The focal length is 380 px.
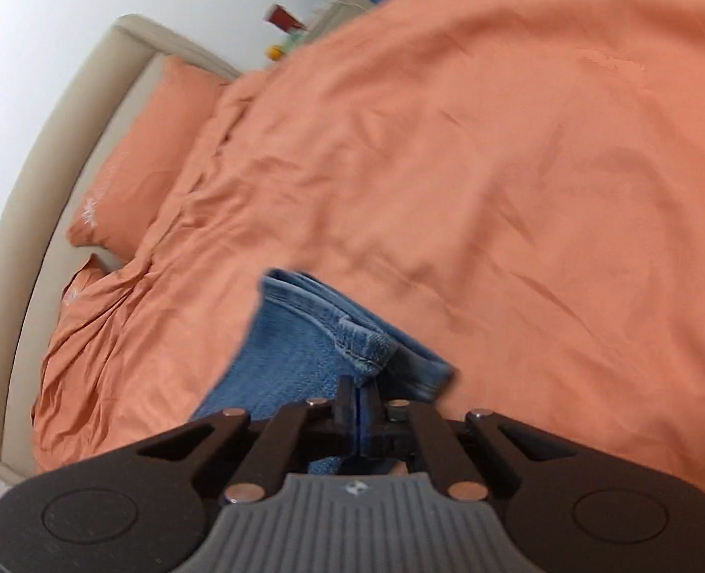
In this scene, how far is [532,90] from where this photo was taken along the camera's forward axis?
0.608ft

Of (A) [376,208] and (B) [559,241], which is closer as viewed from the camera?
(B) [559,241]

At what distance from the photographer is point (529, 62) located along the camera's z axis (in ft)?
0.63

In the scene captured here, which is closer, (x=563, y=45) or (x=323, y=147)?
(x=563, y=45)

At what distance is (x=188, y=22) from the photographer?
1.14m

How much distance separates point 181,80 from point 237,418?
48.20 inches

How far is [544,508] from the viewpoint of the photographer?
0.156 feet

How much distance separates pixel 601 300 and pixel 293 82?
612mm

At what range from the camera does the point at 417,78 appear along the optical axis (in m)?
0.29

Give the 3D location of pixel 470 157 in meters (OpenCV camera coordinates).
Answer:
(0.072, -0.079, 0.213)

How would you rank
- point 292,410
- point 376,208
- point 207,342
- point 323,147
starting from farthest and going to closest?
1. point 207,342
2. point 323,147
3. point 376,208
4. point 292,410

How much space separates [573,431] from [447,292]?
0.331 ft

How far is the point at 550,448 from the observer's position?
6.8 cm

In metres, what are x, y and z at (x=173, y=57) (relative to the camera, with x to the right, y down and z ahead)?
(-0.620, -0.794, 1.025)

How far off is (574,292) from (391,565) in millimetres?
134

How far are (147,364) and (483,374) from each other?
0.56 m

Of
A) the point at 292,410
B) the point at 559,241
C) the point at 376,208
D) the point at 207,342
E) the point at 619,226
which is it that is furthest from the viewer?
the point at 207,342

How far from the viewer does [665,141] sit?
11.7cm

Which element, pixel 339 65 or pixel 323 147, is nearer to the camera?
pixel 323 147

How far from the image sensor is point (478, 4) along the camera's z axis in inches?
9.61

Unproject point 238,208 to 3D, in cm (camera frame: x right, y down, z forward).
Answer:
(-14.7, -10.0, 46.4)

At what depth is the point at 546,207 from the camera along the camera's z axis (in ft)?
0.53

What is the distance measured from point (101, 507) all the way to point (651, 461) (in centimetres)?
15.0
